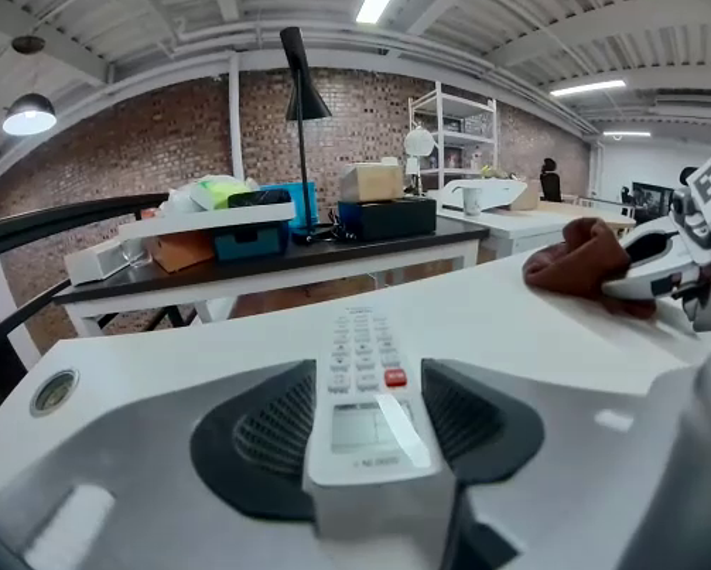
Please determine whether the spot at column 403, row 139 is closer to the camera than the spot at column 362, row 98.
No.

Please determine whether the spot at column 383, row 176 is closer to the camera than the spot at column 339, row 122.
Yes.

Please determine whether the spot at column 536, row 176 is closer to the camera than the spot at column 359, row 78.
No.

